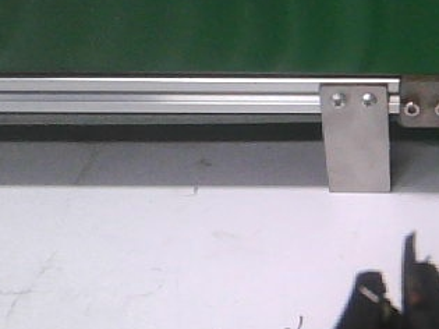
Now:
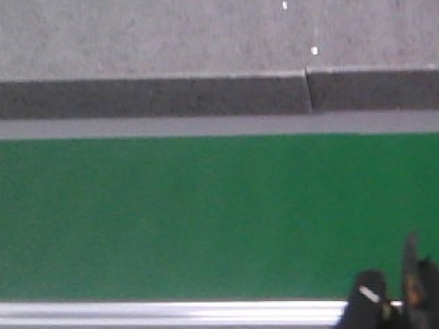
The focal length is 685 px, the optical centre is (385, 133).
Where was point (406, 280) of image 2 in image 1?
on the gripper
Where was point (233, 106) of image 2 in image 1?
out of view
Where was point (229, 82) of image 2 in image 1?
out of view
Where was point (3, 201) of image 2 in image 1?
out of view
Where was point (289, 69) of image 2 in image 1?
out of view
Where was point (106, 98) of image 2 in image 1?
out of view
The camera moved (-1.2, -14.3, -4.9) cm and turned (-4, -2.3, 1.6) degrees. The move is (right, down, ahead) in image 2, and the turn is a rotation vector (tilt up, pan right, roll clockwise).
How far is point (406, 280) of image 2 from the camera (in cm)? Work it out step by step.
Same point in image 1: it moves with the camera, so can't triangulate
Depth ≈ 11.1 cm
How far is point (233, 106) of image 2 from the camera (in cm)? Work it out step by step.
Same point in image 1: out of view, so can't triangulate
Depth ≈ 54.0 cm
